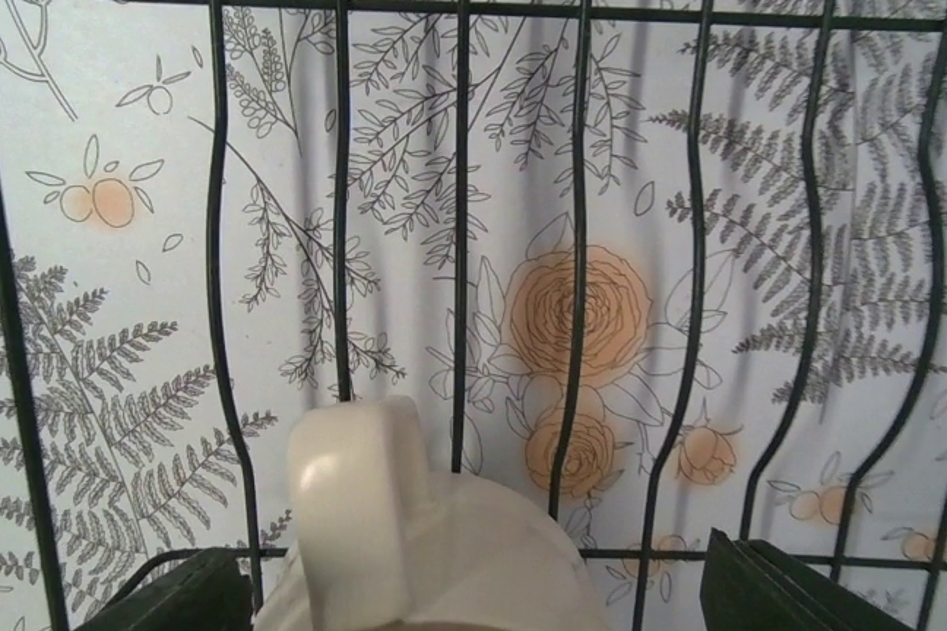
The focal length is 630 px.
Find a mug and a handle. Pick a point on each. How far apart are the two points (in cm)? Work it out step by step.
Mug: pixel (428, 548), depth ≈ 11.6 cm
Handle: pixel (355, 438), depth ≈ 10.0 cm
Offset in the image plane ≈ 2.5 cm
Depth offset = 11.6 − 10.0 = 1.6 cm
Straight-line distance = √(offset in the image plane² + depth offset²) = √(2.5² + 1.6²) = 3.0 cm
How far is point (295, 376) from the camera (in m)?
0.179
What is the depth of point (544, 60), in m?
0.157
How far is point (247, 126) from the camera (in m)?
0.162
